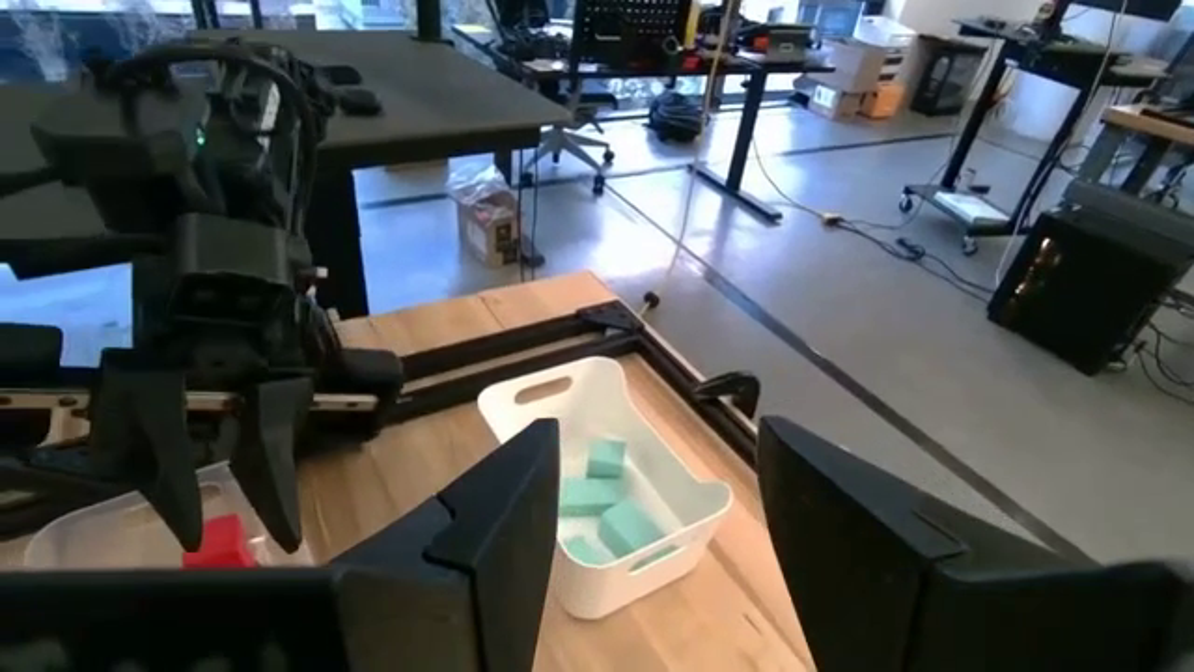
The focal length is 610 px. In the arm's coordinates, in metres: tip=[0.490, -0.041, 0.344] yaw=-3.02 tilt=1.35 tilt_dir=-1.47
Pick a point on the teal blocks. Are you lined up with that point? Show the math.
Teal blocks: pixel (601, 493)
Where the gripper would land if it went straight down: below the image
Offset right in the image ≈ 0.009 m
Offset up in the image ≈ 0.283 m
Image right, in the arm's axes = (cos(yaw), sin(yaw)) = (cos(-3.02), sin(-3.02)) = (-0.993, -0.121)
Image up, in the arm's axes = (-sin(yaw), cos(yaw)) = (0.121, -0.993)
Move = offset right * image right + offset up * image up = 0.009 * (-0.993, -0.121) + 0.283 * (0.121, -0.993) = (0.025, -0.282) m
Target = tip + move = (0.490, -0.041) + (0.025, -0.282) = (0.515, -0.323) m
Distance to move = sqrt(0.025^2 + (-0.282)^2) = 0.283 m
Lined up (within 0.02 m)? 0.283 >= 0.02, so no
